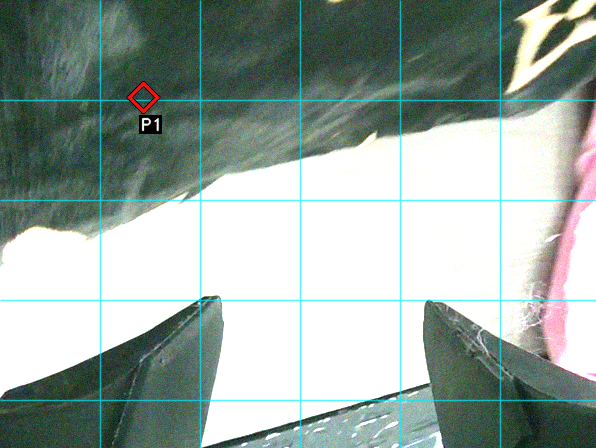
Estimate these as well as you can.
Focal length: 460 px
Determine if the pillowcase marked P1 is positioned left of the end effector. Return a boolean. True
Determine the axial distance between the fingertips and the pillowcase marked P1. Approx. 5.3 cm
